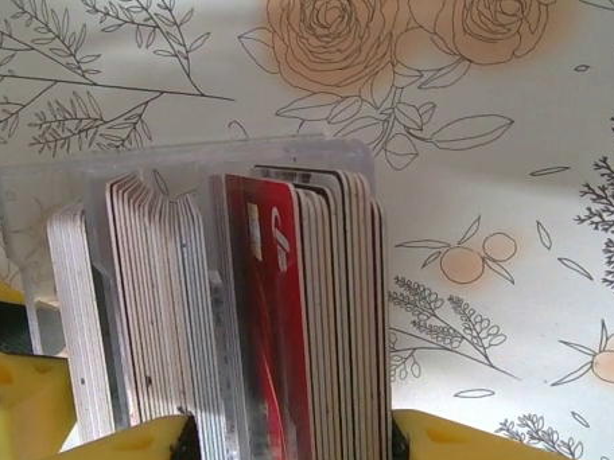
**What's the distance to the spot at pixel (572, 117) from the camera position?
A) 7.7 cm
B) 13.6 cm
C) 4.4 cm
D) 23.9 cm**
B

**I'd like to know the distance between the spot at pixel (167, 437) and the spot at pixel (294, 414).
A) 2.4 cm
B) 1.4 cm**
A

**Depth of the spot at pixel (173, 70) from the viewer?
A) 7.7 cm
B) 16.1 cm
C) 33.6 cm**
B

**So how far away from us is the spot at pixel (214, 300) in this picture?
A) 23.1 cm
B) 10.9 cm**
B

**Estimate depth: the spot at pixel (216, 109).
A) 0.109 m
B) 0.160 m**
B

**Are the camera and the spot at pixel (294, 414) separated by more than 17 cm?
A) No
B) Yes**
A

